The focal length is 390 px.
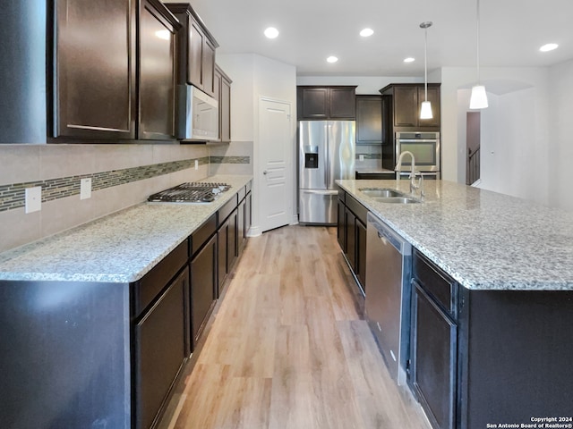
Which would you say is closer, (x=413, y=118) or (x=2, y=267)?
(x=2, y=267)

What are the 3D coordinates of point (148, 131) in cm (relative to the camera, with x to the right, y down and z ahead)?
(-77, -46, 216)

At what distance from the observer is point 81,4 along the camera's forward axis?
1413 mm

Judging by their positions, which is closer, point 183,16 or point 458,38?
point 183,16

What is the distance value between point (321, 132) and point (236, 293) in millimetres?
3743

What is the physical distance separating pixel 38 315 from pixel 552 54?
7091 mm

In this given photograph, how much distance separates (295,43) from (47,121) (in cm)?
443

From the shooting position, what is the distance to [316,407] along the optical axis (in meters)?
1.91

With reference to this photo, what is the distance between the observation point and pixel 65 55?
1325 millimetres

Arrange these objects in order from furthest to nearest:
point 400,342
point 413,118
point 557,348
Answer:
1. point 413,118
2. point 400,342
3. point 557,348

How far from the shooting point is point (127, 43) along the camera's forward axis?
1.84 metres

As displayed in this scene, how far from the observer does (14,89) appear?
125 cm

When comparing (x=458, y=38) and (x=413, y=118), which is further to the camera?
(x=413, y=118)

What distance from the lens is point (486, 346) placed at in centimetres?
126

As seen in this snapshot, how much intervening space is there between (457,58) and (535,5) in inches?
79.1

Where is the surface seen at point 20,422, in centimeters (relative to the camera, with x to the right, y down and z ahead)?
(-90, 70, 131)

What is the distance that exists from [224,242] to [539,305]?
238 cm

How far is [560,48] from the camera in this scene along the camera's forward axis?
548 centimetres

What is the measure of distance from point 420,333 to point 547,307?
574 millimetres

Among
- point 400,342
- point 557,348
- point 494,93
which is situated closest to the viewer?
point 557,348

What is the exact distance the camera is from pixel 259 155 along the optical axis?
586 centimetres

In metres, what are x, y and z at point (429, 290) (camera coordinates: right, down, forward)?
(0.59, 0.31, 1.60)

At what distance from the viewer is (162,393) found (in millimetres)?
1607
